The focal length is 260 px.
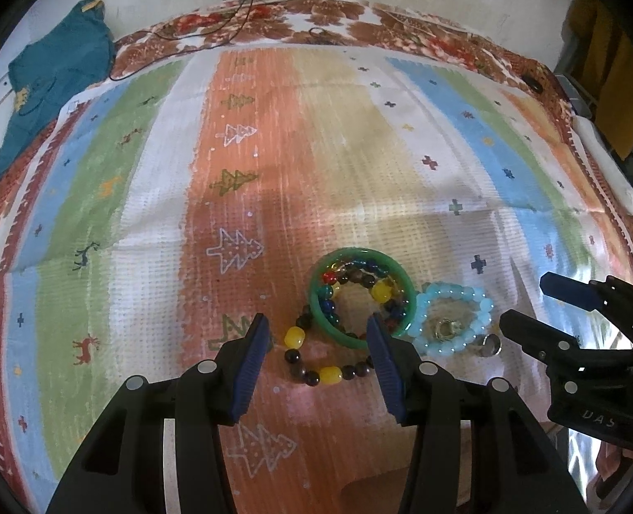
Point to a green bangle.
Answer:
(324,320)

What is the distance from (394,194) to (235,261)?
140 mm

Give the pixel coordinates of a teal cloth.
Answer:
[56,80]

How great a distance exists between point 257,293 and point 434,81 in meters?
0.47

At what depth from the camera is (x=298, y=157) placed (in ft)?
0.72

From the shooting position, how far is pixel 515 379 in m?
0.14

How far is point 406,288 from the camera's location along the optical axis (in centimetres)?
16.7

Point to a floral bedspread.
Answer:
(321, 14)

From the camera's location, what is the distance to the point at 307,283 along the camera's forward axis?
0.564ft

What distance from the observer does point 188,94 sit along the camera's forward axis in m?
0.26

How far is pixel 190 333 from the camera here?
0.14m

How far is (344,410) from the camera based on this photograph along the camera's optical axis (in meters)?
0.14

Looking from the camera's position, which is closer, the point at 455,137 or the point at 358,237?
the point at 358,237

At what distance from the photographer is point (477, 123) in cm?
29.8

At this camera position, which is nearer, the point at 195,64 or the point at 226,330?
the point at 226,330

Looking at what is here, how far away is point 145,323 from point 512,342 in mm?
284

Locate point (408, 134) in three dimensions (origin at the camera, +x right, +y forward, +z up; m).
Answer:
(0.103, 0.249, 0.138)

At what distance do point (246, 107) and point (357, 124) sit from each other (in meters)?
0.13

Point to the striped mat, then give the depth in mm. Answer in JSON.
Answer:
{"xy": [246, 191], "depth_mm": 198}

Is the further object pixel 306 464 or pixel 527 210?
pixel 527 210

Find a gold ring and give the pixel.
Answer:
(444, 328)

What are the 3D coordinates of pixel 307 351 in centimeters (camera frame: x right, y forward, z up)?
(-0.6, 15.2, -5.9)

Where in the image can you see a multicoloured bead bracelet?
(370, 270)
